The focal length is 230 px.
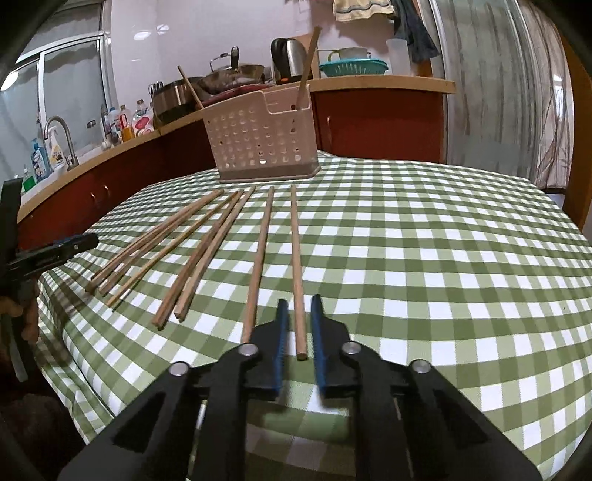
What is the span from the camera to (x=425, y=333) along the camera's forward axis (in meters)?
0.103

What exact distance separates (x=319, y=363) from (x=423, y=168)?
0.355 meters

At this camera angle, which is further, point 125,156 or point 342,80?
point 125,156

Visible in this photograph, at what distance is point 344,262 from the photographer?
0.542ft

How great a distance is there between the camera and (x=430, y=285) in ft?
0.426

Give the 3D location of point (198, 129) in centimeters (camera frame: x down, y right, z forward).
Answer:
(-46.9, -38.8, 73.8)

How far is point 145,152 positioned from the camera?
0.754 meters

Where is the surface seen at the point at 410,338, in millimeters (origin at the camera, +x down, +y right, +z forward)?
(47, 60, 103)

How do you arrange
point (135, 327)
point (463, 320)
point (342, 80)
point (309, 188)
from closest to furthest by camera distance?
point (463, 320) < point (135, 327) < point (309, 188) < point (342, 80)

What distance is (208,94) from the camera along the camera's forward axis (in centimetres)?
93.8

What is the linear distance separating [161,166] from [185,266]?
3.085 ft

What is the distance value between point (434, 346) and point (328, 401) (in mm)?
61

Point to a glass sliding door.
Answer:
[499, 85]

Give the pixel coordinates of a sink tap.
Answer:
[69, 144]

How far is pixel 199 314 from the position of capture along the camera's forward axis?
0.466 feet

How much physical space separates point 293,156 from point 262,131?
0.199 ft

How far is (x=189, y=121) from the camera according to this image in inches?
28.09

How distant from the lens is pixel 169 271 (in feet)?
0.616

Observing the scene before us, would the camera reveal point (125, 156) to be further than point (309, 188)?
Yes
